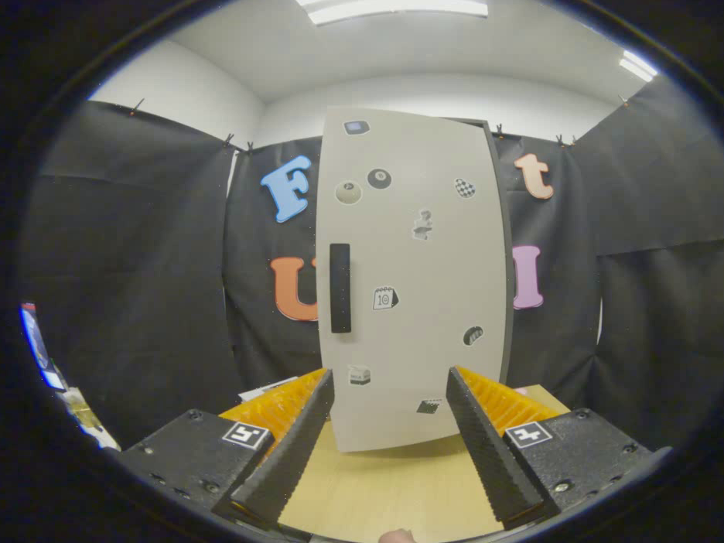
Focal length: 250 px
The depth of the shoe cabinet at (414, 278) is 39.0 centimetres.
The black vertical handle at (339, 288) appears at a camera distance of 35.2 centimetres.
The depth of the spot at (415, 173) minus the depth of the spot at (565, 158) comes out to -47.5 centimetres.
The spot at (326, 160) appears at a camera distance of 36.9 centimetres.
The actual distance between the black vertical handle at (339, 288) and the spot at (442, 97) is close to 182.7 centimetres.
